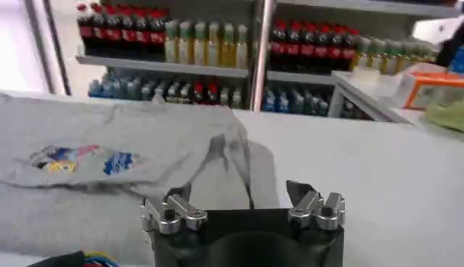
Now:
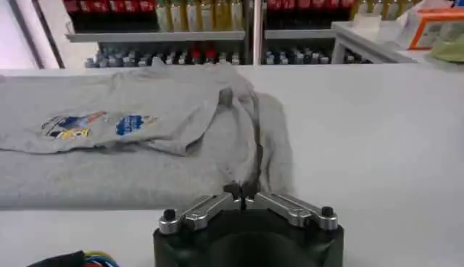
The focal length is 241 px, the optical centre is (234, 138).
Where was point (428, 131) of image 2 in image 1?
[420, 206]
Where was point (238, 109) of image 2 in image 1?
[228, 160]
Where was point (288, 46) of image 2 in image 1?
[290, 86]
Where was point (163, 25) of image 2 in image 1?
[170, 56]
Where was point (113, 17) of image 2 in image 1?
[123, 45]
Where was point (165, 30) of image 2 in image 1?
[172, 62]
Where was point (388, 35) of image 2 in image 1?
[386, 91]
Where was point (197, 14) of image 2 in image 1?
[204, 50]
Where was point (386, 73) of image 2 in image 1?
[381, 133]
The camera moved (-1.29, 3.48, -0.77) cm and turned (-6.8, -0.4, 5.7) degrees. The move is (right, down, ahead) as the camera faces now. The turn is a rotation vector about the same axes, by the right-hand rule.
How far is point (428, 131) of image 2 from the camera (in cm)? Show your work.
Same point in image 1: (420, 206)
Lens distortion: small
Corrected for the turn = (420, 206) rotated by (6.8, 0.4, -5.7) degrees = (423, 158)
Shift in y = 158 - 131 = 27 px
Pixels from centre = 158 - 138 = 20 px
Depth = (focal length × move down - pixels from centre × move ahead) / shift = (241 × 3.48 - 20 × (-0.77)) / 27 = (838.68 - (-15.4)) / 27 = 854.08 / 27 = 31.6 cm
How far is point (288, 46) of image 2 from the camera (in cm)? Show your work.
Same point in image 1: (290, 86)
Lens distortion: small
Corrected for the turn = (290, 86) rotated by (6.8, 0.4, -5.7) degrees = (287, 49)
Shift in y = 49 - 46 = 3 px, too small to triangulate
Depth by eye ≈ 139.7 cm
